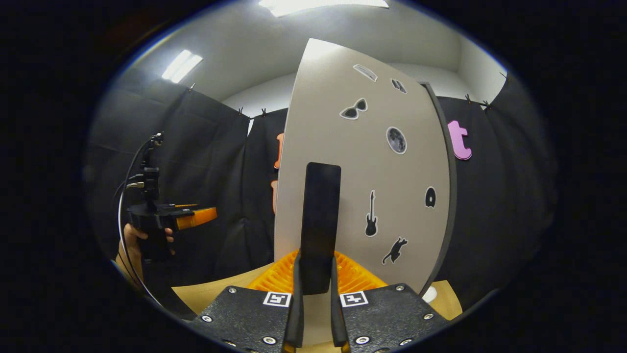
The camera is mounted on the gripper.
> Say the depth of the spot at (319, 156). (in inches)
~6.1 in
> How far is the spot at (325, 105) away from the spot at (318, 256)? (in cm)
~17.8 cm
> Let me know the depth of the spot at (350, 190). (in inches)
~6.2 in
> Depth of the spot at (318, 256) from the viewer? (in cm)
~11.3 cm
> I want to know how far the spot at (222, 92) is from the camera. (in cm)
~195.6 cm
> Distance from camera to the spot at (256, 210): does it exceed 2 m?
nope
